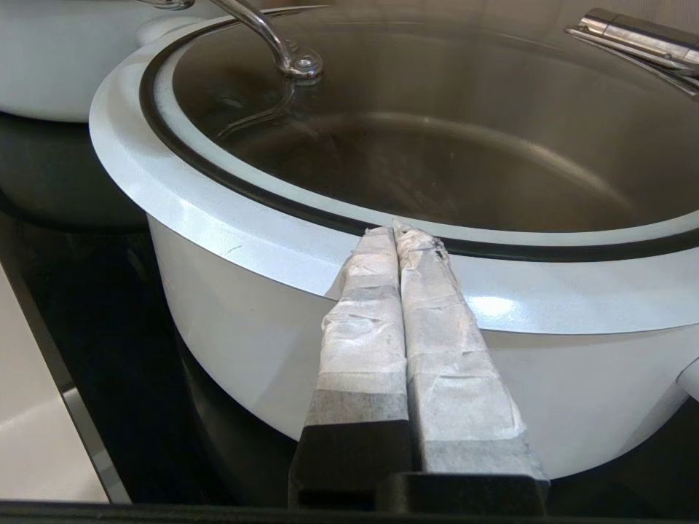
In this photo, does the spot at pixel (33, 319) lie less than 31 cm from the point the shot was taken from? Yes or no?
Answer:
yes
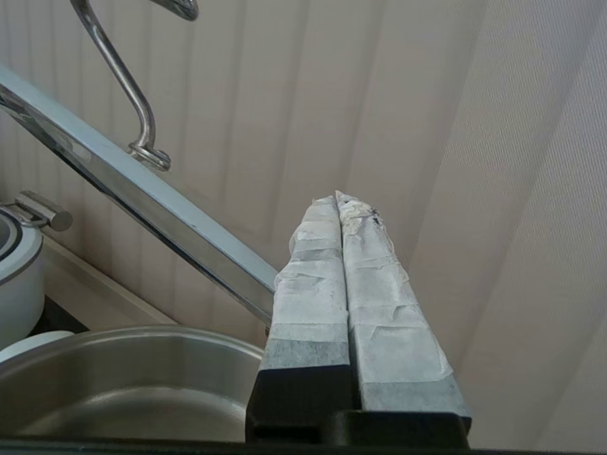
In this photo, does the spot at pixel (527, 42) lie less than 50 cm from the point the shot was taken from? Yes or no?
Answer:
yes
